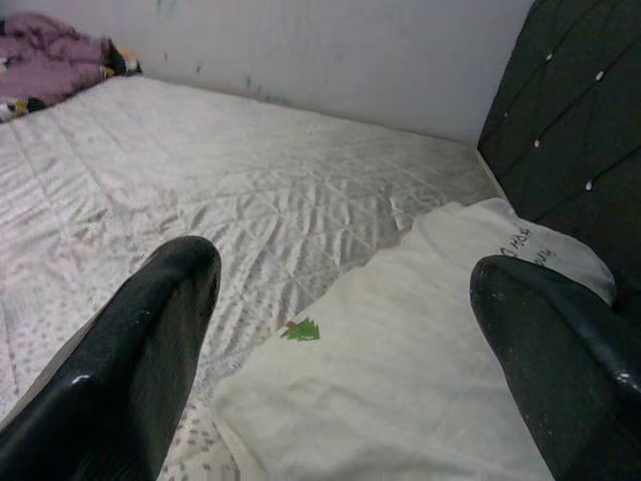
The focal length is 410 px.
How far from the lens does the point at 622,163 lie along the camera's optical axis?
656 millimetres

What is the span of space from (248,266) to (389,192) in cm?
44.1

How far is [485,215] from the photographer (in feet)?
2.057

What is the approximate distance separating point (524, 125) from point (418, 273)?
29.47 inches

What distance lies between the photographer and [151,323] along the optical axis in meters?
0.065

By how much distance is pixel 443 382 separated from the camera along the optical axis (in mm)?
361

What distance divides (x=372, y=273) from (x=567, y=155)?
1.879 ft

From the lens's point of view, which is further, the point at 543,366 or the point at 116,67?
the point at 116,67

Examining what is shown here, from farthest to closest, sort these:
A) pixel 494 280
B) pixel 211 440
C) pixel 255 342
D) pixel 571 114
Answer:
pixel 571 114
pixel 255 342
pixel 211 440
pixel 494 280

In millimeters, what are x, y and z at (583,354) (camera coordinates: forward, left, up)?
(64, -41, -18)

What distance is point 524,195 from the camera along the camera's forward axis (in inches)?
37.70

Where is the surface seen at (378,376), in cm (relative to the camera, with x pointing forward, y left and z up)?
(36.8, -4.9, -12.4)

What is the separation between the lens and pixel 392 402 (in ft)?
1.147

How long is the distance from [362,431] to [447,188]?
0.811m

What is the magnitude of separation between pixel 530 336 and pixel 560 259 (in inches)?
21.58

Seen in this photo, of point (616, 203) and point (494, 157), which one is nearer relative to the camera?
point (616, 203)

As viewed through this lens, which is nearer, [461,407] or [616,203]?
[461,407]

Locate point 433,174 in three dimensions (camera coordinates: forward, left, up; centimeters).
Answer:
(110.6, -29.7, 17.6)

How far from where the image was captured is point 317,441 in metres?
0.349

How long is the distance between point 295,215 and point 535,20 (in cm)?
86.4

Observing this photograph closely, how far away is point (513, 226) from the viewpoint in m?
0.593

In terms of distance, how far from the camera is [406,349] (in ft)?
1.271

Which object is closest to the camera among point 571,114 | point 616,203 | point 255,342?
point 255,342
